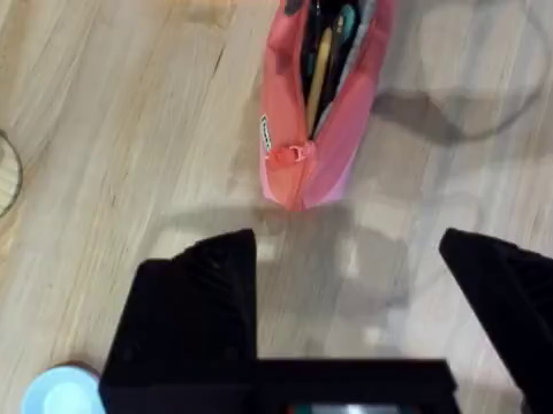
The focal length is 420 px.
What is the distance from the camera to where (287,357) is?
1.294 feet

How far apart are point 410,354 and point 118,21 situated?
0.439 metres

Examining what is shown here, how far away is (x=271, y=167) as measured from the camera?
0.367 m

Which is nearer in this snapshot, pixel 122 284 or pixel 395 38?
pixel 122 284

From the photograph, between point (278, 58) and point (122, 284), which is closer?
point (278, 58)

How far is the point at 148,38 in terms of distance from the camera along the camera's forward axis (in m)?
0.424

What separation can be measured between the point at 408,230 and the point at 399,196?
0.034 m

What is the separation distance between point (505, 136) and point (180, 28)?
0.339 meters

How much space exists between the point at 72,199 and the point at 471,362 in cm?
41.2

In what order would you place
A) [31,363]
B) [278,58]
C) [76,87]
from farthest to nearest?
[76,87], [31,363], [278,58]

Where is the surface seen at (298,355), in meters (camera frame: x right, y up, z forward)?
(0.021, -0.140, 0.395)

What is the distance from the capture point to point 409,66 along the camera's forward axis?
16.76 inches

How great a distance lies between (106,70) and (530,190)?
1.421ft

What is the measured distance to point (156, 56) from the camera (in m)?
0.422

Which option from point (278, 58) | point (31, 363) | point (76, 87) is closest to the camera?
point (278, 58)

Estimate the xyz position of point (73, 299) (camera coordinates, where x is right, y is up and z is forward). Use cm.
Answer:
(-19.7, -9.0, 39.6)

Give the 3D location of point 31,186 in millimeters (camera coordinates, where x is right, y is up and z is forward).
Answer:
(-245, 20, 407)

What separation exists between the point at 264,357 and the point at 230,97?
0.838 ft

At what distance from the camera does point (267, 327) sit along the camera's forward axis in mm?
397

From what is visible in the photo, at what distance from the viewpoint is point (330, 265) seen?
404 millimetres

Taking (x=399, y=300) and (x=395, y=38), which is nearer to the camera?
(x=399, y=300)

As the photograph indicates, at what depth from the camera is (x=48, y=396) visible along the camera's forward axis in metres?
0.379

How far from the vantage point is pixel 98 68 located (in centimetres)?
42.0
